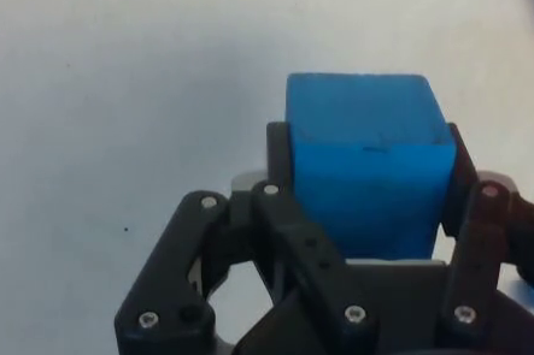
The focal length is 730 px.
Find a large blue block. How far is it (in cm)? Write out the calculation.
Position in the image: (373, 146)
Edge pixels: (294, 165), (452, 168)
Apparent span = √((452 - 294)² + (168 - 165)²) = 158 px
Actual span ≈ 4.1 cm
Depth = focal length · actual span / apparent span = 730 · 4.1 / 158 = 18.9 cm
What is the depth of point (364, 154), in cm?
18.8
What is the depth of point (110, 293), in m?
0.449
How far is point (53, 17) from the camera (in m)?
0.346
